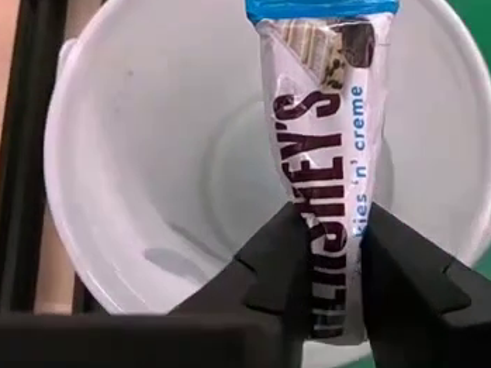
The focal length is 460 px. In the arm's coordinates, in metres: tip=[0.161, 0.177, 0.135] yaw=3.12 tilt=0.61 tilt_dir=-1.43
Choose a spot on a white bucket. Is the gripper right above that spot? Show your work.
White bucket: at (123, 141)
Going straight down, the gripper lands at: (336, 224)
Error right in the picture ≈ -0.083 m
Error up in the picture ≈ 0.036 m
Picture right, in the arm's axes = (cos(yaw), sin(yaw)) = (cos(3.12), sin(3.12)) = (-1.000, 0.022)
Picture up, in the arm's axes = (-sin(yaw), cos(yaw)) = (-0.022, -1.000)
Move = error right · picture right + error up · picture up = -0.083 · (-1.000, 0.022) + 0.036 · (-0.022, -1.000) = (0.082, -0.038) m
New position = tip + move = (0.161, 0.177) + (0.082, -0.038) = (0.243, 0.139) m
Distance to move = √(0.082² + (-0.038)²) = 0.090 m
Lined up (within 0.02 m)? 0.090 ≥ 0.02, so no
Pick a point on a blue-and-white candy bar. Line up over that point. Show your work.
Blue-and-white candy bar: at (320, 112)
Going straight down, the gripper lands at: (336, 224)
Error right in the picture ≈ -0.001 m
Error up in the picture ≈ 0.017 m
Picture right, in the arm's axes = (cos(yaw), sin(yaw)) = (cos(3.12), sin(3.12)) = (-1.000, 0.022)
Picture up, in the arm's axes = (-sin(yaw), cos(yaw)) = (-0.022, -1.000)
Move = error right · picture right + error up · picture up = -0.001 · (-1.000, 0.022) + 0.017 · (-0.022, -1.000) = (0.001, -0.017) m
New position = tip + move = (0.161, 0.177) + (0.001, -0.017) = (0.162, 0.160) m
Distance to move = √(0.001² + (-0.017)²) = 0.017 m
Lined up before the move (within 0.02 m)? 0.017 < 0.02, so yes
